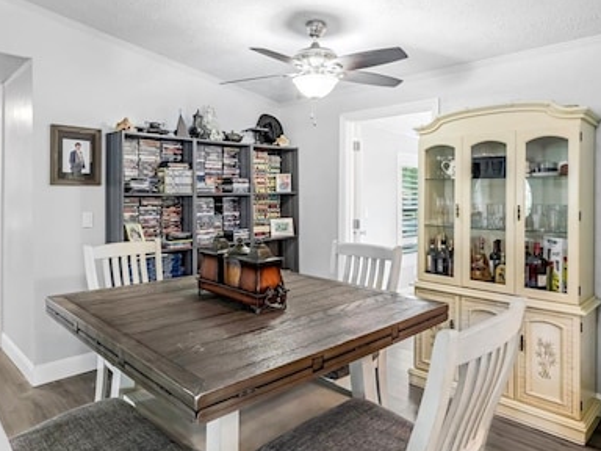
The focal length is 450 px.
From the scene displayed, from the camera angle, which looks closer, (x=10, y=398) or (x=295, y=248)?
(x=10, y=398)

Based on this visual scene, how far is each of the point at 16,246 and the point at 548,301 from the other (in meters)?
3.66

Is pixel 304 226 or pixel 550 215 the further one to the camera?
pixel 304 226

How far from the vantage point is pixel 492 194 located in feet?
10.2

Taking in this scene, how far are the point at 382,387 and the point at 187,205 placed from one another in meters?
2.15

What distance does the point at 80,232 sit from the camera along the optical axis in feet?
10.8

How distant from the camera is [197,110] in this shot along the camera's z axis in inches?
153

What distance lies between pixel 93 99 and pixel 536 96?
123 inches

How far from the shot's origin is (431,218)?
11.0 ft

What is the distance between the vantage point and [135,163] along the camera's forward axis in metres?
3.44

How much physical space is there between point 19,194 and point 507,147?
11.2 feet

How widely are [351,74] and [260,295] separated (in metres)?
1.46

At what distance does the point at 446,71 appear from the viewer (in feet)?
11.2

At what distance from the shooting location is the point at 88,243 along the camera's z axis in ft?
10.9

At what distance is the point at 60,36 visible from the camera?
309 centimetres

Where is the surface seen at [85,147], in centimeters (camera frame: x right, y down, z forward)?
(-162, -58, 327)

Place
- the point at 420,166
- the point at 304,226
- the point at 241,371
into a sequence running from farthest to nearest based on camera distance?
1. the point at 304,226
2. the point at 420,166
3. the point at 241,371

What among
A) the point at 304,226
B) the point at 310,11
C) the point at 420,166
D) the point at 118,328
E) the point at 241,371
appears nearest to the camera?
the point at 241,371

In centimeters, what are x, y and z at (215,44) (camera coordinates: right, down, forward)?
(-65, -137, 332)

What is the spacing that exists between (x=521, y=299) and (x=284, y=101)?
3.54m

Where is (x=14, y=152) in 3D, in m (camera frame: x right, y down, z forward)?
(-2.23, -0.57, 3.36)

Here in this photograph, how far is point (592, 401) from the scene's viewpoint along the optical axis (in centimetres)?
286
